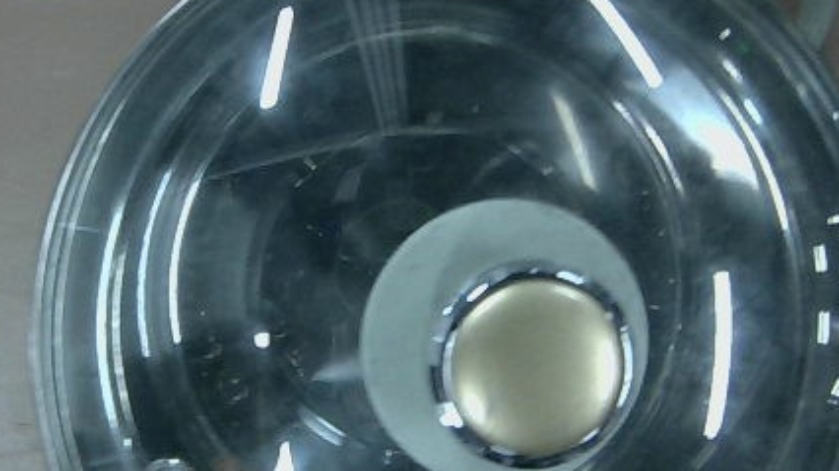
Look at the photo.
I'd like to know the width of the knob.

Approx. 3.7 cm.

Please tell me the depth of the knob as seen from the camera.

Approx. 19.2 cm.

